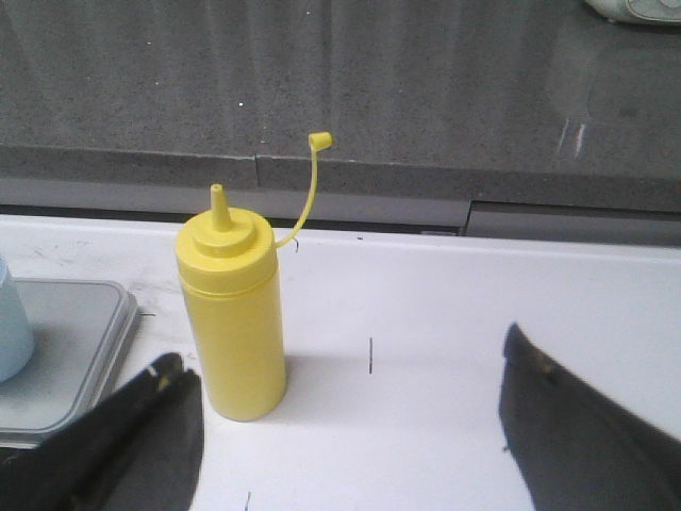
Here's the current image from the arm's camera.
**Question:** The yellow bottle at pixel x=226, y=247 is on the left or the right of the end effector?
[A] left
[B] right
**Answer:** [A] left

**Question:** Left or right of the claw is the cup at pixel x=17, y=345?
[A] left
[B] right
**Answer:** [A] left

**Question:** What is the remaining forward travel for the fingers to reach the cup at pixel x=17, y=345?
[A] 9 in
[B] 6 in
**Answer:** [A] 9 in

**Question:** If I'm looking through this camera, how far away is the yellow bottle at pixel x=226, y=247?
[A] 12 in
[B] 7 in
**Answer:** [A] 12 in

